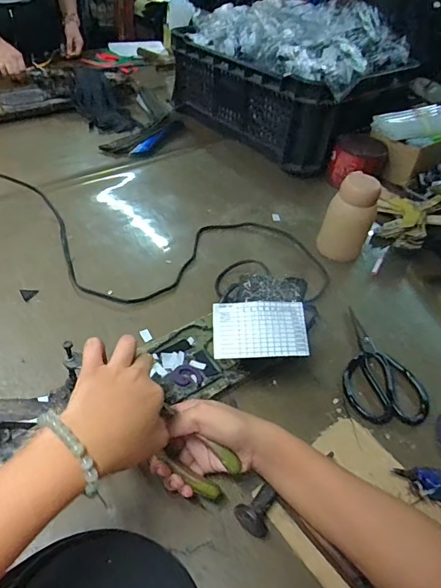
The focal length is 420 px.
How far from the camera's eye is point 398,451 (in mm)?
492

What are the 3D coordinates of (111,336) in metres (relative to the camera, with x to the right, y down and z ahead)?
(-0.152, 0.058, 0.565)

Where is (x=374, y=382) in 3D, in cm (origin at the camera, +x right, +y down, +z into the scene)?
(19.7, 11.5, 55.5)

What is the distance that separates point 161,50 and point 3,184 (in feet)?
3.50

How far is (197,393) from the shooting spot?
49.1 centimetres

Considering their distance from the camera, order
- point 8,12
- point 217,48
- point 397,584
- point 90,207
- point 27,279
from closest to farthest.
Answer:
point 397,584 → point 27,279 → point 90,207 → point 217,48 → point 8,12

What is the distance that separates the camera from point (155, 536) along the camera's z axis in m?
0.40

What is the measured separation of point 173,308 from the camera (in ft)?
1.99

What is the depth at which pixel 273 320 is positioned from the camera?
1.543 ft

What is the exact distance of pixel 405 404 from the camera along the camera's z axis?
1.756ft

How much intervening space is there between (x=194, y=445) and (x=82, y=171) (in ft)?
2.33

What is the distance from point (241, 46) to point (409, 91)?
0.48 meters

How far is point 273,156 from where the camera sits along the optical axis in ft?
3.19

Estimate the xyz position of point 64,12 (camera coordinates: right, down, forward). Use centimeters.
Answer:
(-54.8, -98.5, 140.8)

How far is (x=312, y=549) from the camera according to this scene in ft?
1.32

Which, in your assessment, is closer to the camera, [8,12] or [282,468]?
[282,468]

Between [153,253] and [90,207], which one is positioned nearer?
[153,253]

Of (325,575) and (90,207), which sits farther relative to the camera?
(90,207)

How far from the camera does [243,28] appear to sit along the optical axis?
98.3 cm

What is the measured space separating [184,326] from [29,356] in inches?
8.08

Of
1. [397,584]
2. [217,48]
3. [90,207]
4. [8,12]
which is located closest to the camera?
[397,584]

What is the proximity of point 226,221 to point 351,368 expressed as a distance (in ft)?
1.12

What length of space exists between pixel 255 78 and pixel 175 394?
2.368ft
